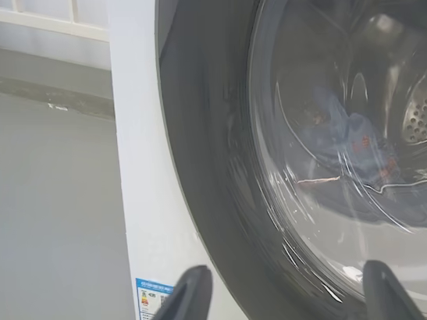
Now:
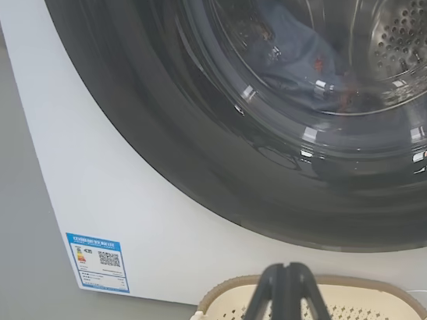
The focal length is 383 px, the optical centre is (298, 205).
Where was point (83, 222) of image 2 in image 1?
[154, 270]
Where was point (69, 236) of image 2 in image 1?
[137, 281]
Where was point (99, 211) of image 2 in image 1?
[168, 261]
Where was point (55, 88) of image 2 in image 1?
[150, 160]
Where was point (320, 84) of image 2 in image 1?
[365, 163]
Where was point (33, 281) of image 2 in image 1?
out of view
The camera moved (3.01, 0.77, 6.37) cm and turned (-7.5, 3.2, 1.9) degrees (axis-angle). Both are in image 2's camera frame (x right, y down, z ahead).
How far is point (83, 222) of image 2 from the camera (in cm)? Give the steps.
In image 1: (154, 270)
Lens distortion: small
Corrected for the turn = (154, 270) rotated by (7.5, -3.2, -1.9) degrees = (133, 225)
Disparity in x = 133 − 83 = 50 px
Pixels from centre = 133 − 298 = -165 px
Depth = (focal length × move right − pixels from centre × move ahead) / disparity = (383 × 3.01 − (-165) × 6.37) / 50 = (1152.83 − (-1051.05)) / 50 = 2203.88 / 50 = 44.1 cm
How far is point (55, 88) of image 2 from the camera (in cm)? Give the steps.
In image 1: (150, 160)
Lens distortion: too large to triangulate
Estimated depth ≈ 33.5 cm
